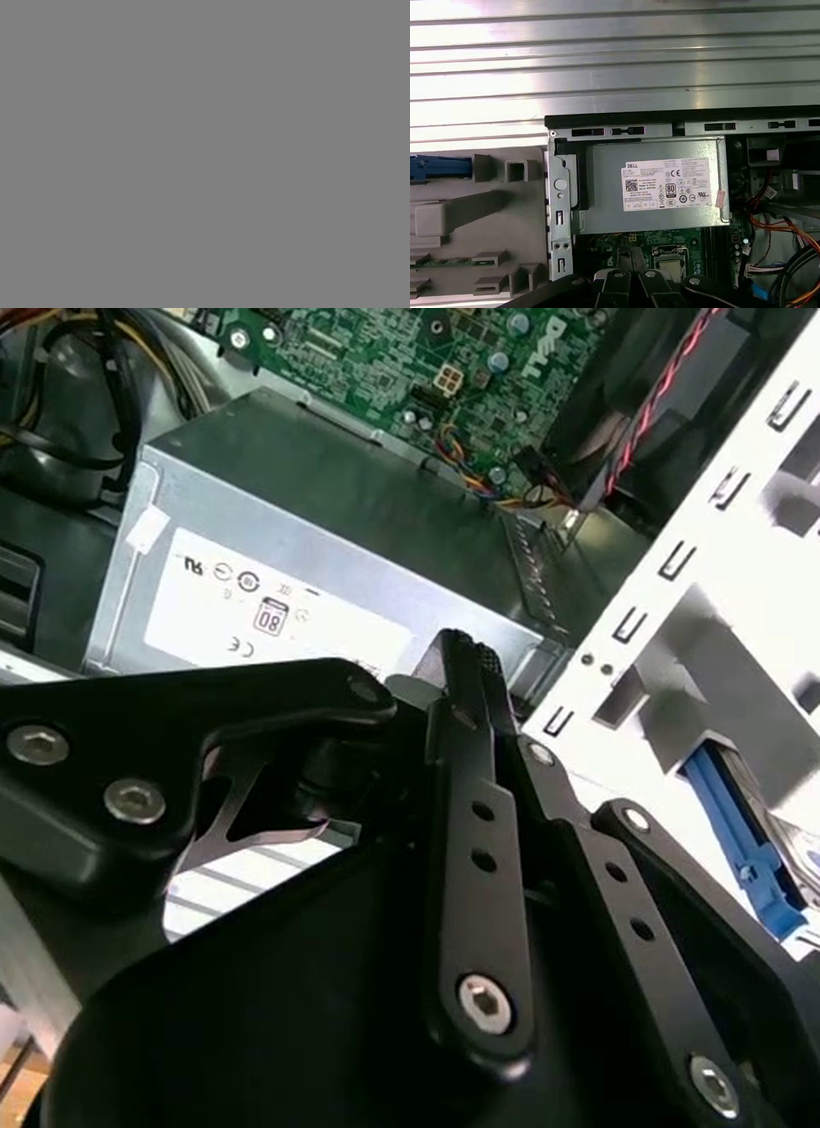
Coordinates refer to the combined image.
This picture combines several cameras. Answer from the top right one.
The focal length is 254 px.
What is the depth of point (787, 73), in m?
0.389
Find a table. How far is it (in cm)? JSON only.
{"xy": [615, 64], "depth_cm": 38.4}
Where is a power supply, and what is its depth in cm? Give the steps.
Pixel: (648, 186)
Endpoints: (588, 187), (726, 179)
Size in pixels = √((726 - 588)² + (187 - 179)²) = 138 px
Actual size ≈ 12.0 cm
Depth = focal length × actual size / size in pixels = 254 × 12.0 / 138 = 22.1 cm
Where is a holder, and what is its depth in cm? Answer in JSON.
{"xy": [431, 220], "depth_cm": 22.7}
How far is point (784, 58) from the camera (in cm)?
39.0
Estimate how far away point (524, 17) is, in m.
0.382
